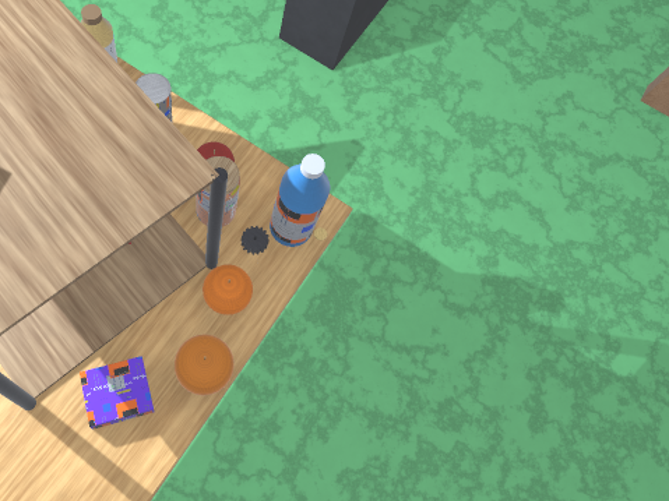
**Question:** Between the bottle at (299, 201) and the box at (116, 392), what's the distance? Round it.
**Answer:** Around 14in

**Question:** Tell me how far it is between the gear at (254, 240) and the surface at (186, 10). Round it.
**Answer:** Around 60in

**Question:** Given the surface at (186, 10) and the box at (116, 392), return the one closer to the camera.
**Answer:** The box at (116, 392)

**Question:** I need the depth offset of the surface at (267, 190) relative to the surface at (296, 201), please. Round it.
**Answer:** Around 7in

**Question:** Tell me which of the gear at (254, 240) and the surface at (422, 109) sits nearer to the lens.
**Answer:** The gear at (254, 240)

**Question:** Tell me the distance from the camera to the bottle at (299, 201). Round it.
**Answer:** Around 36in

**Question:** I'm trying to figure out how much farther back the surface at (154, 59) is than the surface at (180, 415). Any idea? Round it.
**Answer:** Around 49in

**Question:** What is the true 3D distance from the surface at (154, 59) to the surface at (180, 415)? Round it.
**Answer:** Around 61in

